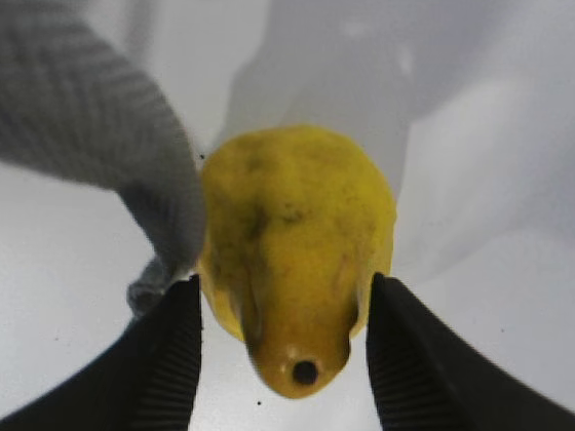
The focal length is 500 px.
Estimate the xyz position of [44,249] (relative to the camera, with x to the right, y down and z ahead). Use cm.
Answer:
(-9.7, 1.4, 20.3)

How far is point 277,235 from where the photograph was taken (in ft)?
0.412

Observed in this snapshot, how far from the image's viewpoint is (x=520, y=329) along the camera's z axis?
0.641 feet

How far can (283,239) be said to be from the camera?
0.407 ft

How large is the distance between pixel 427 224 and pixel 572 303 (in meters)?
0.062

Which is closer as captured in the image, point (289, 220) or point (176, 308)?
point (176, 308)

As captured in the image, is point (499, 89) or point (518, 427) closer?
point (518, 427)

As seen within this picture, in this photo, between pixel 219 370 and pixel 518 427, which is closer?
pixel 518 427

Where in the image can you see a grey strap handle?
(100,132)

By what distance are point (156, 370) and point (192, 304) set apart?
0.024 meters

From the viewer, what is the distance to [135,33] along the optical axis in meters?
0.188

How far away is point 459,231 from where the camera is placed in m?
0.191

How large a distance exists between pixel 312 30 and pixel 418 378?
138 millimetres

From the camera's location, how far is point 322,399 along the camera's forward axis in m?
0.205

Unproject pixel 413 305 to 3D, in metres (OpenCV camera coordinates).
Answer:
(0.025, 0.018, 0.103)

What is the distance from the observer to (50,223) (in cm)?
20.1

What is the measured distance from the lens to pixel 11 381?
0.214 metres

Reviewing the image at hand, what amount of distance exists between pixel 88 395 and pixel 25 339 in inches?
6.33
